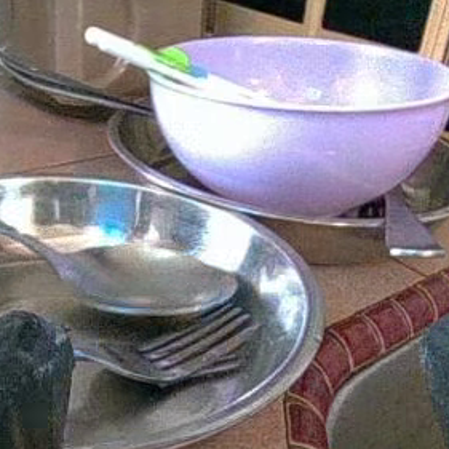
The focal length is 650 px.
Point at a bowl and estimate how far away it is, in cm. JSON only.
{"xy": [355, 112], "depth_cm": 23.8}
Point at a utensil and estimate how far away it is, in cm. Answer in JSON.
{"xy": [198, 349], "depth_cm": 20.6}
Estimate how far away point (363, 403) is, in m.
0.246
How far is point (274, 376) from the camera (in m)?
0.160
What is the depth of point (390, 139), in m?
0.254
